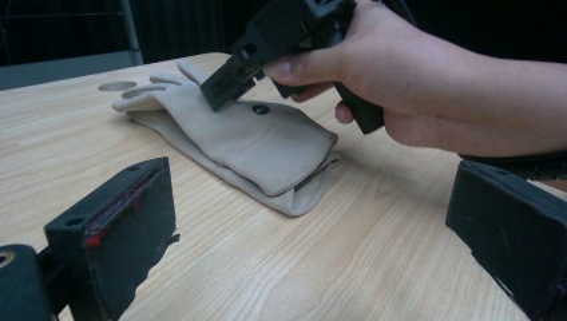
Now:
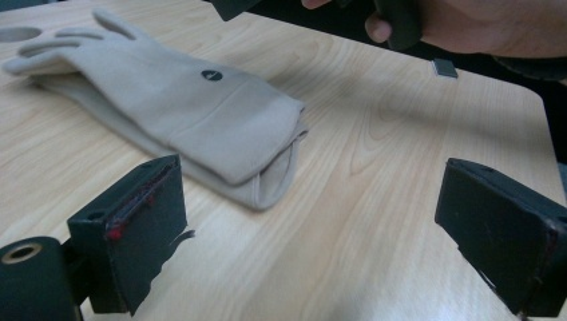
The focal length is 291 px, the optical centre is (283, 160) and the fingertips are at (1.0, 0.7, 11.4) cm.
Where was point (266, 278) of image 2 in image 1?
[293, 268]
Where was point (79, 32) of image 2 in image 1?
[166, 78]
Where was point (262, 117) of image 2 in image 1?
[299, 144]
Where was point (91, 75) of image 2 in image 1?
[171, 111]
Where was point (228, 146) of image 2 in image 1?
[269, 165]
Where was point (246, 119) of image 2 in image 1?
[286, 145]
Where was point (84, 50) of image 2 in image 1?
[168, 92]
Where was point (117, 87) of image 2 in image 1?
[188, 120]
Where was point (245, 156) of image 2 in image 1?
[282, 174]
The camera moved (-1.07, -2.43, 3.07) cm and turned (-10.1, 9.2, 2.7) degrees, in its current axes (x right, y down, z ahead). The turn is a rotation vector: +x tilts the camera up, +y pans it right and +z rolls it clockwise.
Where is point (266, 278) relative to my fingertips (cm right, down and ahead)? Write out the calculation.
In image 1: (293, 268)
Lens distortion: small
Without the rotation = (293, 268) rotated by (10.1, -9.2, -2.7) degrees = (250, 214)
Disparity in y = 214 - 278 = -64 px
Pixels from centre = 214 - 160 = 54 px
Depth = (focal length · move down - pixels from centre · move ahead) / disparity = (291 · (-2.43) - 54 · 3.07) / (-64) = (-707.13 - 165.78) / (-64) = -872.91 / (-64) = 13.6 cm
Right of the camera = (x - centre x) · depth / focal length = (266 - 283) · 13.6 / 291 = -0.8 cm
Down from the camera = (y - centre y) · depth / focal length = (278 - 160) · 13.6 / 291 = 5.5 cm
Offset = (right, down, depth) - fingertips = (-0.8, 5.5, 13.6) - (1.0, 0.7, 11.4) = (-1.8, 4.8, 2.2) cm
Is that point where the fingertips would close? no
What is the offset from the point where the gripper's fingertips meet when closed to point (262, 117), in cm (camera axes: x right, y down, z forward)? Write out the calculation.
In image 1: (299, 144)
Lens distortion: small
Without the rotation = (299, 144) rotated by (10.1, -9.2, -2.7) degrees = (250, 92)
Disparity in y = 92 - 117 = -25 px
Pixels from centre = 92 - 160 = -68 px
Depth = (focal length · move down - pixels from centre · move ahead) / disparity = (291 · (-2.43) - (-68) · 3.07) / (-25) = (-707.13 - (-208.76)) / (-25) = -498.37 / (-25) = 19.9 cm
Right of the camera = (x - centre x) · depth / focal length = (262 - 283) · 19.9 / 291 = -1.4 cm
Down from the camera = (y - centre y) · depth / focal length = (117 - 160) · 19.9 / 291 = -2.9 cm
Offset = (right, down, depth) - fingertips = (-1.4, -2.9, 19.9) - (1.0, 0.7, 11.4) = (-2.4, -3.6, 8.5) cm
Is that point where the fingertips would close? no
